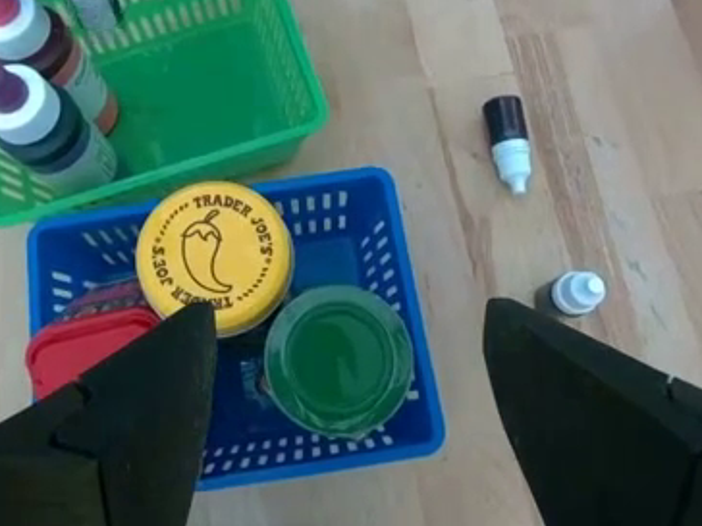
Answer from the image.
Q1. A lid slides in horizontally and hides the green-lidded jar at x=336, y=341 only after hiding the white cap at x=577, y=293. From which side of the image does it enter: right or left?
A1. right

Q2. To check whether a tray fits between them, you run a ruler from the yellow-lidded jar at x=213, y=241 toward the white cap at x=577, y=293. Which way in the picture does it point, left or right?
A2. right

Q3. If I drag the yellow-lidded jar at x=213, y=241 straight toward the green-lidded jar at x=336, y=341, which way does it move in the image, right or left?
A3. right

